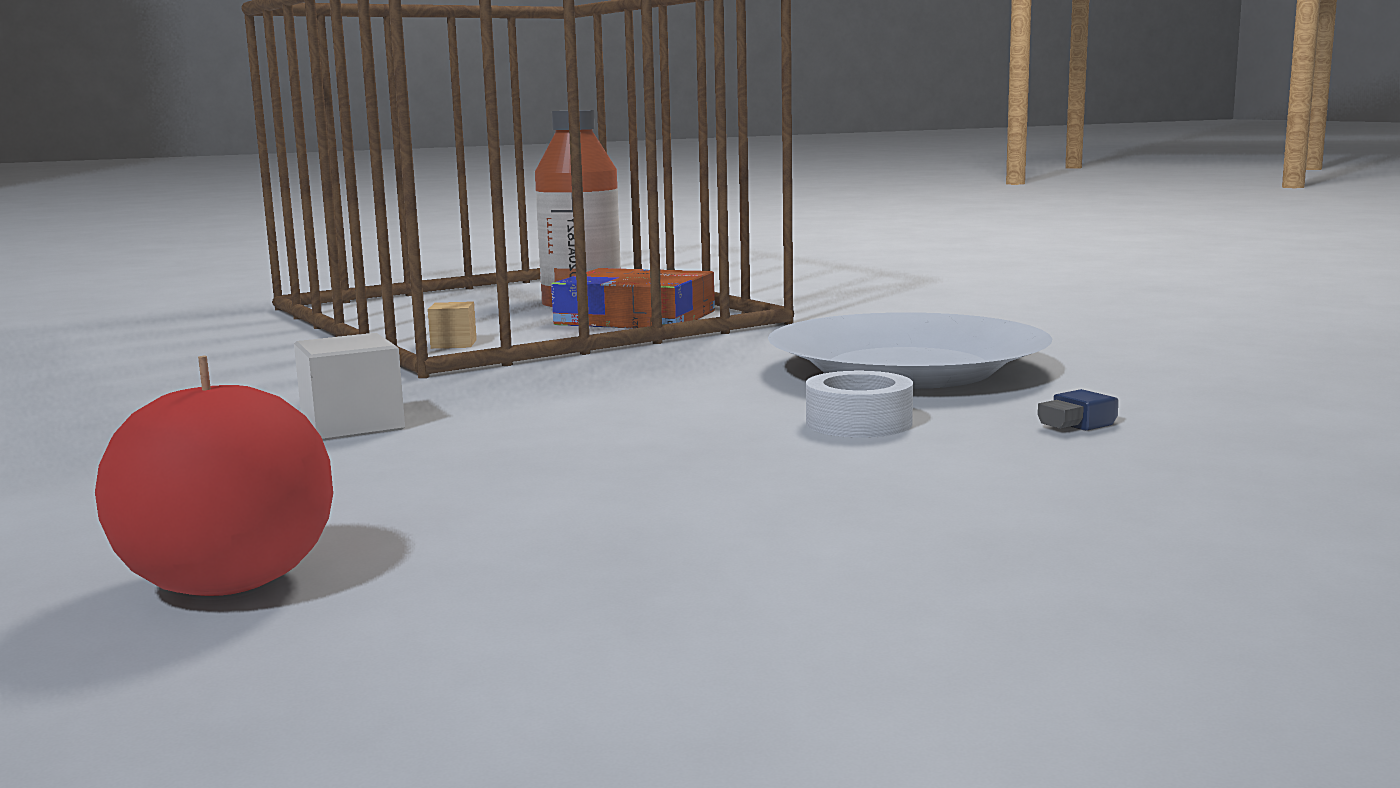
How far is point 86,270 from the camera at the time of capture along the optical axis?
1.172 m

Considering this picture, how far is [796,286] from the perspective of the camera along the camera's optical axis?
969 millimetres

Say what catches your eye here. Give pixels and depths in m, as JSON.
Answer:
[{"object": "box", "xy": [632, 297], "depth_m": 0.807}, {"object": "bottle", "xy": [561, 204], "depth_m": 0.880}]

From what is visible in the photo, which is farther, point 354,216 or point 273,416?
point 354,216

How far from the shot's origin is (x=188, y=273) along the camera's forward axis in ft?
3.717

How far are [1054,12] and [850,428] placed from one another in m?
4.208

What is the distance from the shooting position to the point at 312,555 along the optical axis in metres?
0.421

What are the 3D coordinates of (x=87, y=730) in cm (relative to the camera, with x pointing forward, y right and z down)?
(30.7, -14.8, 8.1)

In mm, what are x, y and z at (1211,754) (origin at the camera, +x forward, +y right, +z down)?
(283, 114, 80)

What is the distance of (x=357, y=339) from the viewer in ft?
1.920

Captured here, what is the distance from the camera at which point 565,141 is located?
0.882m

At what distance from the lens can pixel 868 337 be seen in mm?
719

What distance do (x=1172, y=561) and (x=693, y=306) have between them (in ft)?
1.544

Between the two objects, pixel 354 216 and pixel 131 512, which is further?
pixel 354 216

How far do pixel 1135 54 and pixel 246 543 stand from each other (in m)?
4.622

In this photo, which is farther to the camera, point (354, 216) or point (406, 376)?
point (354, 216)

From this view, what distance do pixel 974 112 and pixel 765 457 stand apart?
13.372 feet

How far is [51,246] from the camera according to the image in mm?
1383
